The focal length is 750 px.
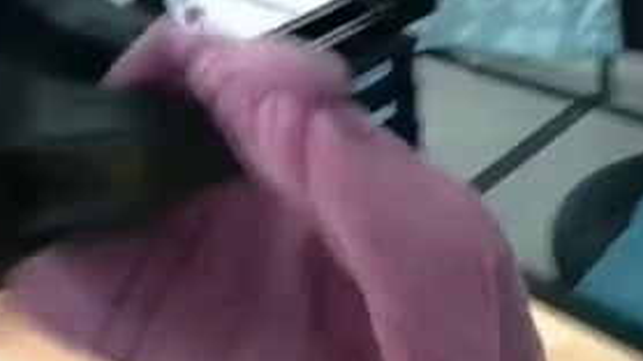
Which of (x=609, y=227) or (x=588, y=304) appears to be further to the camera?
(x=609, y=227)

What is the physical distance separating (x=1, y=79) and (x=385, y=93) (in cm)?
62.1

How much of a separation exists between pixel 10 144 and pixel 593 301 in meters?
0.33

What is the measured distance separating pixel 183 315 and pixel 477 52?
2987 millimetres

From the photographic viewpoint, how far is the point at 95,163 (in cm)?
16.2

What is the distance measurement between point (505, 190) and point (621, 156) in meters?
0.39

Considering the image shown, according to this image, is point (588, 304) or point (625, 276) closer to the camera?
point (588, 304)

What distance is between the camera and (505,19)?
289.7 cm

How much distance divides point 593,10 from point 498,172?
74.7 cm

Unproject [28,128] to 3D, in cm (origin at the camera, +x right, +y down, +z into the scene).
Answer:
(-5.7, -1.0, 15.3)

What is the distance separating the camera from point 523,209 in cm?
208.2

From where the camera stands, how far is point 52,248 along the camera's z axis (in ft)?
0.57

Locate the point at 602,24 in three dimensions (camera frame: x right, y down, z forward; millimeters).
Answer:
(965, -531, 2573)

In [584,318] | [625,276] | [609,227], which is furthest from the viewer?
[609,227]

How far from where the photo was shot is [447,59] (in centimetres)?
305.9

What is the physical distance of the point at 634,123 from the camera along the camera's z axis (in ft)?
7.78

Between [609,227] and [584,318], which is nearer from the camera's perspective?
[584,318]

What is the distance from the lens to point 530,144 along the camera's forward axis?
2.37 metres

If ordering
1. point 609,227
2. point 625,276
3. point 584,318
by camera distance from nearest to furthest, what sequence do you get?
point 584,318 → point 625,276 → point 609,227

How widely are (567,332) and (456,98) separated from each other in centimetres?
238.7

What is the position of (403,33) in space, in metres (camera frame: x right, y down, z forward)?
(0.083, -0.143, 0.760)

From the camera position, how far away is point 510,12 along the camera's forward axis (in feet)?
9.44

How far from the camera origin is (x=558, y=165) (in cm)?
223.6
